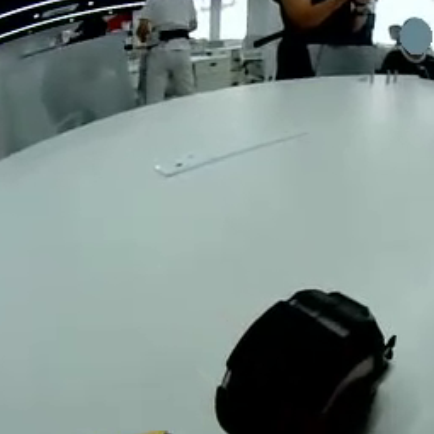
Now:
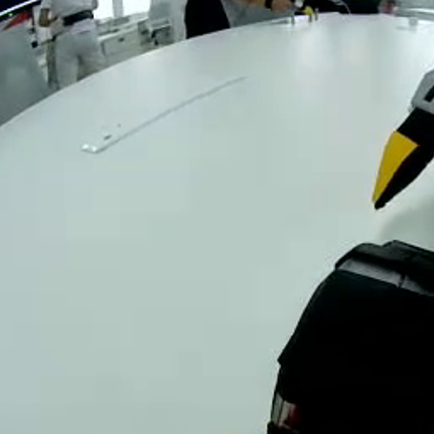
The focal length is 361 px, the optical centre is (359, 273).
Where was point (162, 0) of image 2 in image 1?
[258, 32]
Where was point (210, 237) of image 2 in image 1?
[243, 267]
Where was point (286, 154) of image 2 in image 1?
[324, 211]
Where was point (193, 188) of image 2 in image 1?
[241, 225]
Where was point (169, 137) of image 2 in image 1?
[233, 176]
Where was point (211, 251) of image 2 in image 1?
[241, 278]
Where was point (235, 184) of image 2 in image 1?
[275, 229]
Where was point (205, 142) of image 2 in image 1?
[261, 187]
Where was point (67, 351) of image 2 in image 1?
[111, 323]
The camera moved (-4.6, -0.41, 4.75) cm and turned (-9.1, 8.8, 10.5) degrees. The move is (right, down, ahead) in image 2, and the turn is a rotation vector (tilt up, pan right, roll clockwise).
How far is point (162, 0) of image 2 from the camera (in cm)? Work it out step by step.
In image 1: (258, 32)
Lens distortion: too large to triangulate
Depth by eye ~ 328.6 cm
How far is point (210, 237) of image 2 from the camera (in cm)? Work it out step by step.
In image 1: (243, 267)
Lens distortion: too large to triangulate
Depth by eye ~ 22.6 cm
